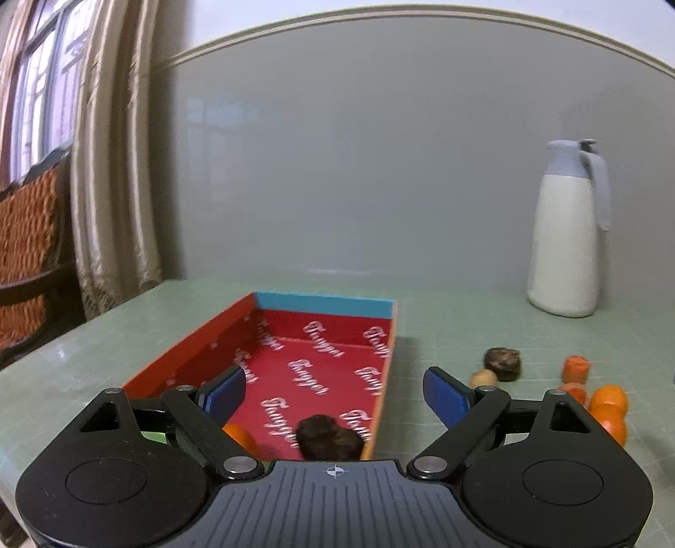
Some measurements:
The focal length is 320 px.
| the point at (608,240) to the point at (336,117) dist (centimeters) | 58 |
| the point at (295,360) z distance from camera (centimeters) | 33 |
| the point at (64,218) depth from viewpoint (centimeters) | 61 |
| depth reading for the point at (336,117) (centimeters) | 55 |
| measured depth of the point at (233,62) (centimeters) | 57 |
